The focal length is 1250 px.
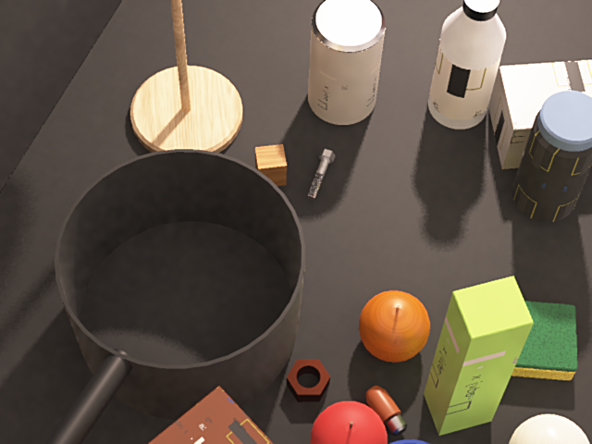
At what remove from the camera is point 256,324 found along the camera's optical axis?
3.573ft

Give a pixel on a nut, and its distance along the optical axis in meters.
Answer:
[312, 369], 1.062 meters

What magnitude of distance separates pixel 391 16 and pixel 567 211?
0.28 metres

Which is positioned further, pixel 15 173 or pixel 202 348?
pixel 15 173

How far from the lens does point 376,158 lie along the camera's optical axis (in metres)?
1.18

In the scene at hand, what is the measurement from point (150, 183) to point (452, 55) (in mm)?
292

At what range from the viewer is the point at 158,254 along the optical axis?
1121mm

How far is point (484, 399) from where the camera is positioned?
1.00m

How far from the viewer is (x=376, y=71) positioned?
45.16 inches

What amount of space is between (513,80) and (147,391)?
0.44m

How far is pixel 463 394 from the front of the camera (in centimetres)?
97.4

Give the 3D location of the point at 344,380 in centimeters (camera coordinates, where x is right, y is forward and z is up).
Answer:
(4.2, 106.8, -13.6)

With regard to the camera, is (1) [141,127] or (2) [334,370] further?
(1) [141,127]

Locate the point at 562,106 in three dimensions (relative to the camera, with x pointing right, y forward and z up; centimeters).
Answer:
(22.5, 105.3, 9.7)

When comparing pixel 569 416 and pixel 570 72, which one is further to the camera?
pixel 570 72

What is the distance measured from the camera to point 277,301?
110.1 cm

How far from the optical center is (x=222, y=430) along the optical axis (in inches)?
32.69

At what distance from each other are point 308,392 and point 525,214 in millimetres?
271

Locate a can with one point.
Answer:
(345,60)
